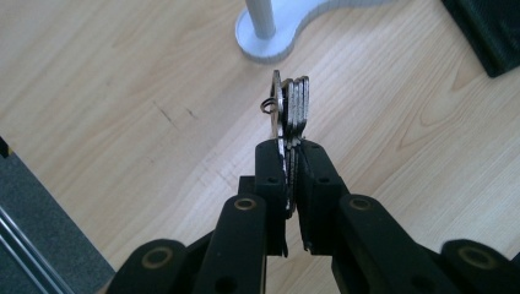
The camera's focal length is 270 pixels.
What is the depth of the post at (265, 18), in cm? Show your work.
True size: about 1.8 cm
Endpoints: (252, 20), (273, 17)
Apparent size = sqrt((273 - 252)^2 + (20 - 17)^2) = 21 px
Depth = focal length * true size / apparent size = 270 * 1.8 / 21 = 23.1 cm
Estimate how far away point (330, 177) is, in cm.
8.3
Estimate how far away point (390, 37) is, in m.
0.249
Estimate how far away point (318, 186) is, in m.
0.079
